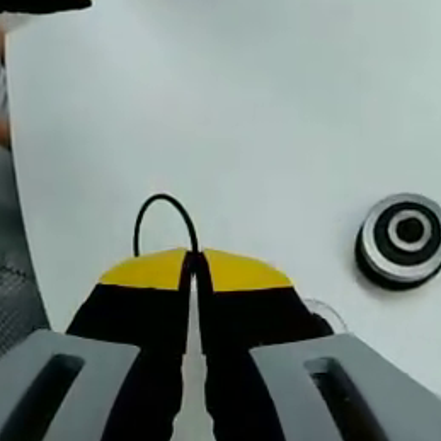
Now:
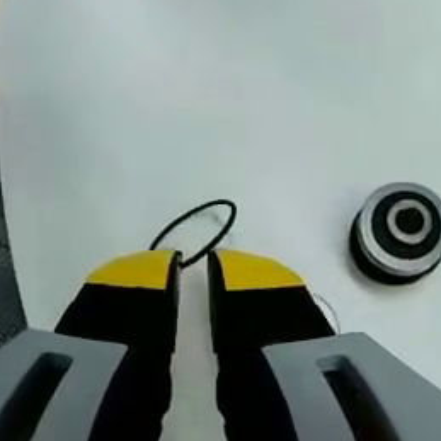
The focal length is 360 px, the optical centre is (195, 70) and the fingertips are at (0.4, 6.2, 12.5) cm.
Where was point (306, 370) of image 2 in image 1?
[294, 372]
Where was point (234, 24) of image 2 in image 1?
[233, 50]
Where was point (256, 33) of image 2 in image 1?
[254, 57]
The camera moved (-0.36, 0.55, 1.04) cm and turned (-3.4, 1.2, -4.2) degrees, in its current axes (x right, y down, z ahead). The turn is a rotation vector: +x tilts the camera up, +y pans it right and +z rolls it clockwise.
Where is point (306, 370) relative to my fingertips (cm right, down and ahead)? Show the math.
Same point in image 1: (294, 372)
Lens distortion: too large to triangulate
Estimated depth ≈ 4.4 cm
Right of the camera ≈ 1.9 cm
Down from the camera ≈ 5.2 cm
Offset = (right, down, depth) - fingertips = (1.9, 5.2, 4.4) - (0.4, 6.2, 12.5) = (1.5, -1.0, -8.1) cm
If I closed now, would that point be between the fingertips? no
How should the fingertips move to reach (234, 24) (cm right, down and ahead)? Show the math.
Same point in image 1: (233, 50)
Lens distortion: small
Corrected for the turn = (233, 50) rotated by (3.4, -1.2, 4.2) degrees = (228, 31)
Disparity in y = 31 - 24 = 7 px, too small to triangulate
Estimated depth ≈ 28.1 cm
Right of the camera = (x - centre x) · depth / focal length = (234 - 195) · 28.1 / 360 = 3.0 cm
Down from the camera = (y - centre y) · depth / focal length = (24 - 70) · 28.1 / 360 = -3.6 cm
Offset = (right, down, depth) - fingertips = (3.0, -3.6, 28.1) - (0.4, 6.2, 12.5) = (2.6, -9.8, 15.6) cm
If I closed now, would that point be between the fingertips? no
